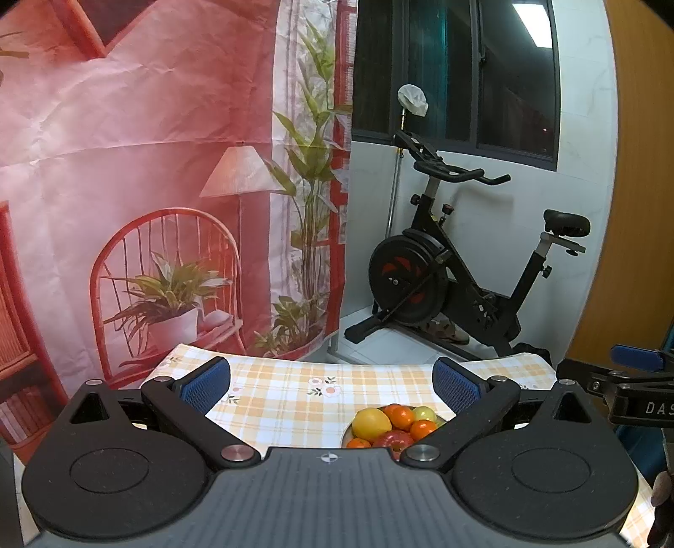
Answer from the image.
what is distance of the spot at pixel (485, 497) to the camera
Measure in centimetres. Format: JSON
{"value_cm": 4}
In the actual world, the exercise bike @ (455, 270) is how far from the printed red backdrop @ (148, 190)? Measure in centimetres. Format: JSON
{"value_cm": 125}
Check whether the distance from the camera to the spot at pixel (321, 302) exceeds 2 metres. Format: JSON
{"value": false}
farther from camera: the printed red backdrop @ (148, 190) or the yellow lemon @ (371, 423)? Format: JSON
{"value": "printed red backdrop"}
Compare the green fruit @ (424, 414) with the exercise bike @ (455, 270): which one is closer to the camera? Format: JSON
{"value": "green fruit"}
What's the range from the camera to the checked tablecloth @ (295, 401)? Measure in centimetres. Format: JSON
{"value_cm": 55}
